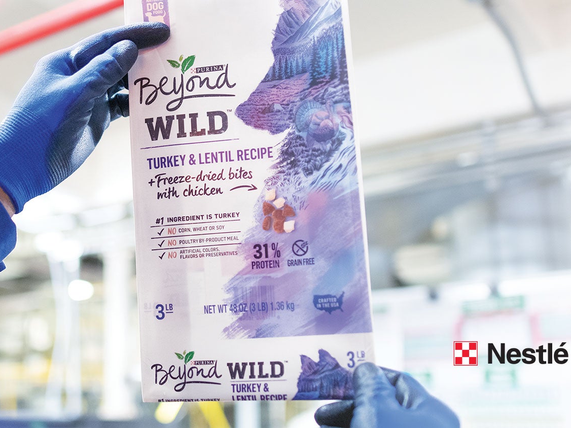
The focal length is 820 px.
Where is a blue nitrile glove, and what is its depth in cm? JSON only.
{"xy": [64, 111], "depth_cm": 68.5}
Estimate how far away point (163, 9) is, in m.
0.662
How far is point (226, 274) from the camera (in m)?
0.615
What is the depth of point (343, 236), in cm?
59.4
